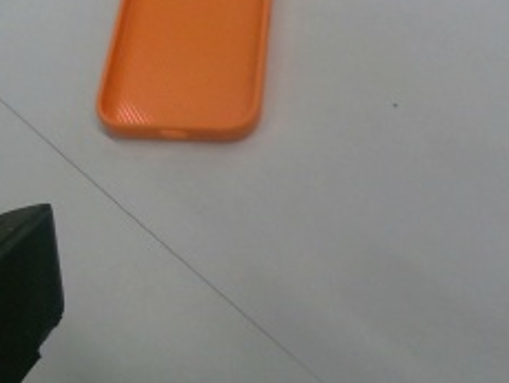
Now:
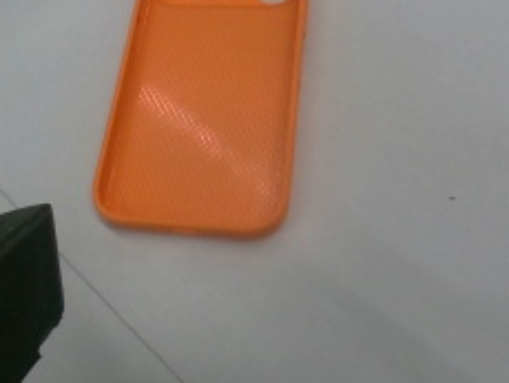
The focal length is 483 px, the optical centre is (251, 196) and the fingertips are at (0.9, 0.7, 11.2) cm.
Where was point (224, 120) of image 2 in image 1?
[206, 49]
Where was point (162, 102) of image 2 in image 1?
[153, 37]
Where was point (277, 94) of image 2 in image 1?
[250, 28]
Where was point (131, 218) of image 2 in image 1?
[129, 123]
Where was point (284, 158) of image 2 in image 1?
[255, 73]
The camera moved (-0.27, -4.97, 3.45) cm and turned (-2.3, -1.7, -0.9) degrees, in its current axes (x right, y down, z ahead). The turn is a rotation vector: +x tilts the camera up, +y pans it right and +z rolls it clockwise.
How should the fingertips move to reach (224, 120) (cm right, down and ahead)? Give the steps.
Match in image 1: (206, 49)
Lens distortion: small
With the camera's turn undone = (206, 49) rotated by (2.3, 1.7, 0.9) degrees = (222, 27)
Shift in y = 27 - 120 = -93 px
Pixels from centre = 27 - 196 = -169 px
Depth = (focal length * move down - pixels from centre * move ahead) / shift = (483 * (-4.97) - (-169) * 3.45) / (-93) = (-2400.51 - (-583.05)) / (-93) = -1817.46 / (-93) = 19.5 cm
Right of the camera = (x - centre x) * depth / focal length = (224 - 251) * 19.5 / 483 = -1.1 cm
Down from the camera = (y - centre y) * depth / focal length = (120 - 196) * 19.5 / 483 = -3.1 cm
From the fingertips = (right, down, depth) - fingertips = (-1.1, -3.1, 19.5) - (0.9, 0.7, 11.2) = (-2.0, -3.8, 8.3) cm
Would the fingertips close on that exact spot? no
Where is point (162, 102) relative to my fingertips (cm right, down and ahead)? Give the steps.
Match in image 1: (153, 37)
Lens distortion: small
With the camera's turn undone = (153, 37) rotated by (2.3, 1.7, 0.9) degrees = (169, 15)
Shift in y = 15 - 102 = -87 px
Pixels from centre = 15 - 196 = -181 px
Depth = (focal length * move down - pixels from centre * move ahead) / shift = (483 * (-4.97) - (-181) * 3.45) / (-87) = (-2400.51 - (-624.45)) / (-87) = -1776.06 / (-87) = 20.4 cm
Right of the camera = (x - centre x) * depth / focal length = (162 - 251) * 20.4 / 483 = -3.8 cm
Down from the camera = (y - centre y) * depth / focal length = (102 - 196) * 20.4 / 483 = -4.0 cm
From the fingertips = (right, down, depth) - fingertips = (-3.8, -4.0, 20.4) - (0.9, 0.7, 11.2) = (-4.7, -4.7, 9.2) cm
Would the fingertips close on that exact spot? no
